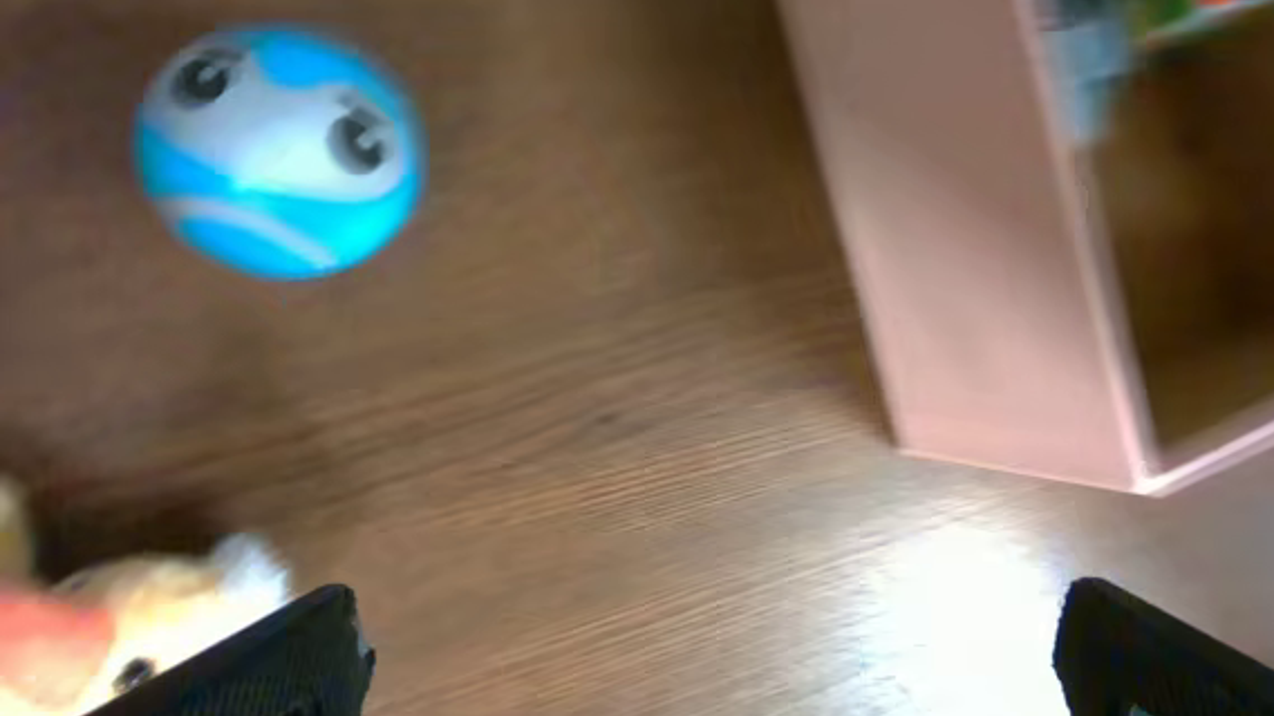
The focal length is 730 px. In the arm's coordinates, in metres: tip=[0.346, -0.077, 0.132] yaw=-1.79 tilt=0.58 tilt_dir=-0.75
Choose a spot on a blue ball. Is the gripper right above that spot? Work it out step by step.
Blue ball: at (280, 135)
Where the gripper would land: (573, 485)
Gap right in the picture ≈ -0.071 m
Gap up in the picture ≈ 0.084 m
Picture right, in the arm's axes = (cos(yaw), sin(yaw)) = (cos(-1.79), sin(-1.79)) = (-0.217, -0.976)
Picture up, in the arm's axes = (-sin(yaw), cos(yaw)) = (0.976, -0.217)
Move = gap right · picture right + gap up · picture up = -0.071 · (-0.217, -0.976) + 0.084 · (0.976, -0.217) = (0.097, 0.051) m
New position = tip + move = (0.346, -0.077) + (0.097, 0.051) = (0.443, -0.026) m
Length of the move = √(0.097² + 0.051²) = 0.110 m
Lined up (within 0.02 m)? 0.110 ≥ 0.02, so no
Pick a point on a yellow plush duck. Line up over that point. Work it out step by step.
Yellow plush duck: at (97, 632)
Where the gripper would land: (573, 485)
Gap right in the picture ≈ -0.104 m
Gap up in the picture ≈ -0.021 m
Picture right, in the arm's axes = (cos(yaw), sin(yaw)) = (cos(-1.79), sin(-1.79)) = (-0.217, -0.976)
Picture up, in the arm's axes = (-sin(yaw), cos(yaw)) = (0.976, -0.217)
Move = gap right · picture right + gap up · picture up = -0.104 · (-0.217, -0.976) + (-0.021) · (0.976, -0.217) = (0.002, 0.106) m
New position = tip + move = (0.346, -0.077) + (0.002, 0.106) = (0.348, 0.029) m
Length of the move = √(0.002² + 0.106²) = 0.106 m
Already lined up (within 0.02 m)? 0.106 ≥ 0.02, so no
